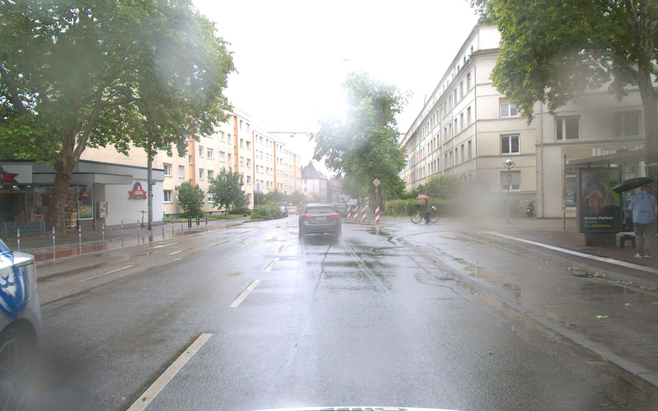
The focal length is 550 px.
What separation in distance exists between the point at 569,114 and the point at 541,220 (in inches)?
294

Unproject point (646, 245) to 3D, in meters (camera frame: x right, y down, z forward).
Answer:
(7.46, 0.99, 13.24)

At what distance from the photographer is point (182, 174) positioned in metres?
64.7

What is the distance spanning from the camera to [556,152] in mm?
37246

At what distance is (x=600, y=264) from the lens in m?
12.5

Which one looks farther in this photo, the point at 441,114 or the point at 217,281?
the point at 441,114

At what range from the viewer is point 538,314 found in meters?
7.87

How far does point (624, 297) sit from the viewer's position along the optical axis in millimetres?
9164

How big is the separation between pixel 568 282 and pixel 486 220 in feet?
86.2

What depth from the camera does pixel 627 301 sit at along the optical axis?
877 cm

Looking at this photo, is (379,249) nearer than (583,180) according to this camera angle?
No

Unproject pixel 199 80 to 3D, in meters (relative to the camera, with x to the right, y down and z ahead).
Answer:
(-6.65, -5.72, 27.21)

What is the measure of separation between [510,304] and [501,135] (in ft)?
134

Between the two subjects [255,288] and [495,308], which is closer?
[495,308]

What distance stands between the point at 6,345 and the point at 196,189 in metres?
60.3

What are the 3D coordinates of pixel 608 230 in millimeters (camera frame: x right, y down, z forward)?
(8204, 816, 16558)

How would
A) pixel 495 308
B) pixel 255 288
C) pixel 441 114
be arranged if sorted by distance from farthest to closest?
pixel 441 114 → pixel 255 288 → pixel 495 308

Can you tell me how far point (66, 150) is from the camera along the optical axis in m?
29.5

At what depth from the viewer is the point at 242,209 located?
79.9 metres

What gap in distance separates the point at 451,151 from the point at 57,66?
49.3 meters

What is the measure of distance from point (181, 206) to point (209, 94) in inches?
1303

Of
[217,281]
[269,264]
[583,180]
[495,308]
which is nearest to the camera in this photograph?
[495,308]

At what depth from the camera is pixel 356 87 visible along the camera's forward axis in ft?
206
